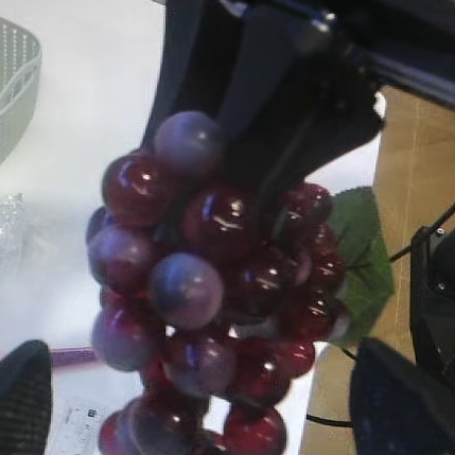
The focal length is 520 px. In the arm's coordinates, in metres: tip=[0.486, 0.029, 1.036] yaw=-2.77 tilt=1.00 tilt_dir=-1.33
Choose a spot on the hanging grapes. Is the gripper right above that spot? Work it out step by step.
Hanging grapes: pixel (192, 298)
Going straight down, the gripper lands at: (199, 380)
Error right in the picture ~ -0.005 m
Error up in the picture ~ 0.012 m
Picture right, in the arm's axes = (cos(yaw), sin(yaw)) = (cos(-2.77), sin(-2.77)) = (-0.932, -0.363)
Picture up, in the arm's axes = (-sin(yaw), cos(yaw)) = (0.363, -0.932)
Move = error right * picture right + error up * picture up = -0.005 * (-0.932, -0.363) + 0.012 * (0.363, -0.932) = (0.009, -0.009) m
New position = tip + move = (0.486, 0.029) + (0.009, -0.009) = (0.495, 0.020) m
Length of the move = sqrt(0.009**2 + (-0.009)**2) = 0.013 m
Lined up (within 0.02 m)? 0.013 < 0.02, so yes
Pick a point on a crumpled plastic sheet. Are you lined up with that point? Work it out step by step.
Crumpled plastic sheet: pixel (2, 217)
Going straight down, the gripper lands at: (199, 380)
Error right in the picture ~ -0.119 m
Error up in the picture ~ 0.240 m
Picture right, in the arm's axes = (cos(yaw), sin(yaw)) = (cos(-2.77), sin(-2.77)) = (-0.932, -0.363)
Picture up, in the arm's axes = (-sin(yaw), cos(yaw)) = (0.363, -0.932)
Move = error right * picture right + error up * picture up = -0.119 * (-0.932, -0.363) + 0.240 * (0.363, -0.932) = (0.198, -0.180) m
New position = tip + move = (0.486, 0.029) + (0.198, -0.180) = (0.684, -0.151) m
Length of the move = sqrt(0.198**2 + (-0.180)**2) = 0.268 m
Lined up (within 0.02 m)? 0.268 >= 0.02, so no
